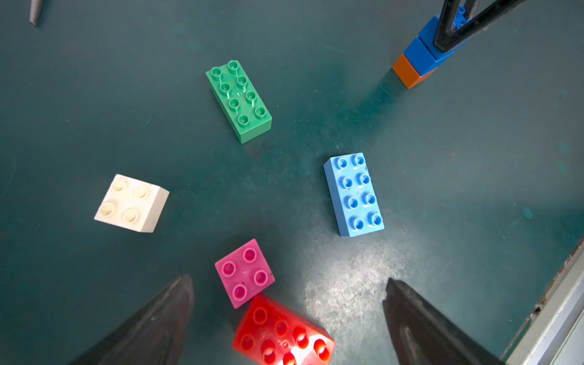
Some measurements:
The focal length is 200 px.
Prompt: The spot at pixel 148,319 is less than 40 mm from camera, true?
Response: Nope

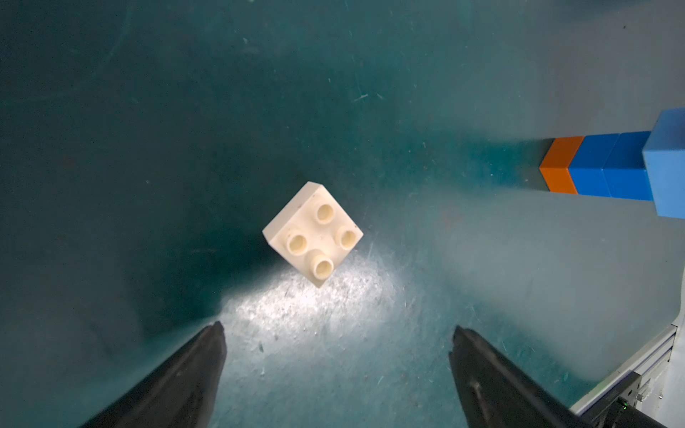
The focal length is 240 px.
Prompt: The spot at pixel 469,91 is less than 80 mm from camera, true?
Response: Nope

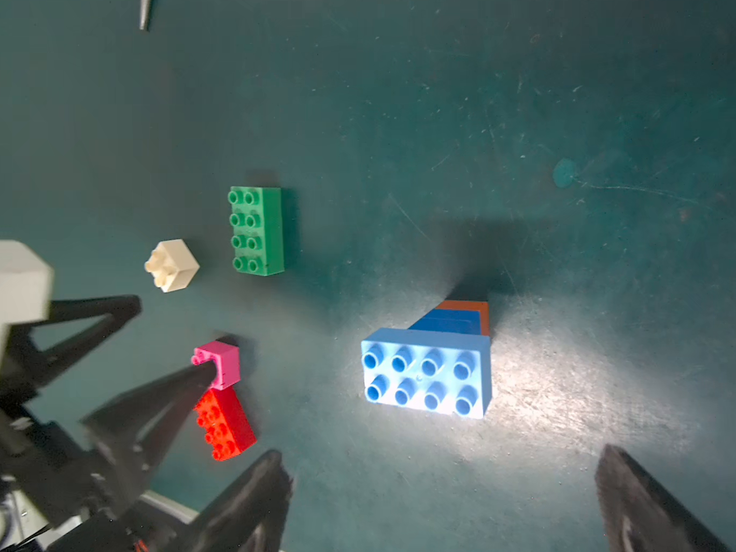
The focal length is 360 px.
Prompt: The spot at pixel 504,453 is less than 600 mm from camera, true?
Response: Yep

